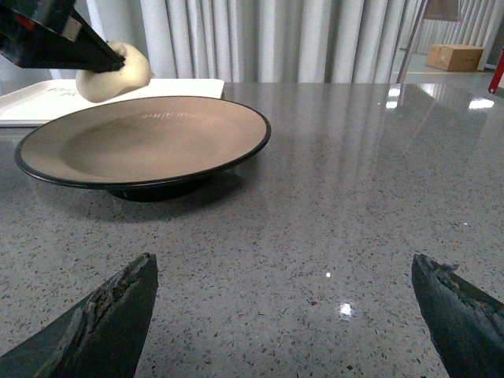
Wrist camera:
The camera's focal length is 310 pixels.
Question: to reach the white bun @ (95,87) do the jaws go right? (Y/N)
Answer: N

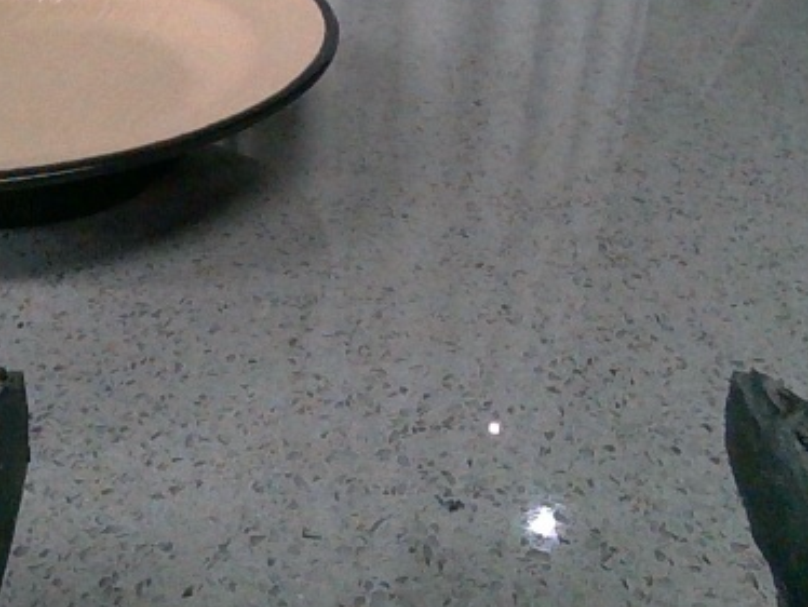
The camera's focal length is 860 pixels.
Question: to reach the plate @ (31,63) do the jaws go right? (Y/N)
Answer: N

